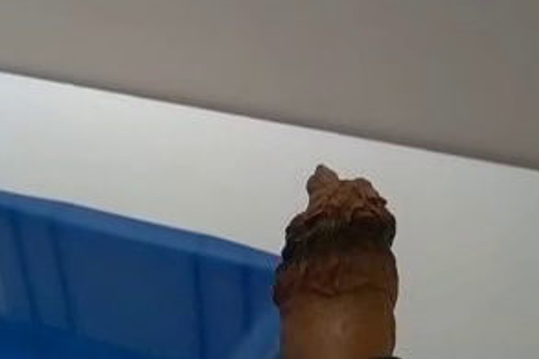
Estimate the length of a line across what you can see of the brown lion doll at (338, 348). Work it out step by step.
Actual size ≈ 2.6 cm
Edge pixels: (282, 348), (394, 348)
Apparent size = 394 - 282 = 112 px
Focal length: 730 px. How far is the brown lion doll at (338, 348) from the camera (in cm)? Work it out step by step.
Depth = focal length × actual size / apparent size = 730 × 2.6 / 112 = 16.9 cm
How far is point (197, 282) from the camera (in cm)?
31.2
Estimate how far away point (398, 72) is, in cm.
52.4
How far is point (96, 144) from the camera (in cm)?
53.3
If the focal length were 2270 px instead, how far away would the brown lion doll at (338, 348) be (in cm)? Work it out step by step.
Depth = focal length × actual size / apparent size = 2270 × 2.6 / 112 = 52.7 cm
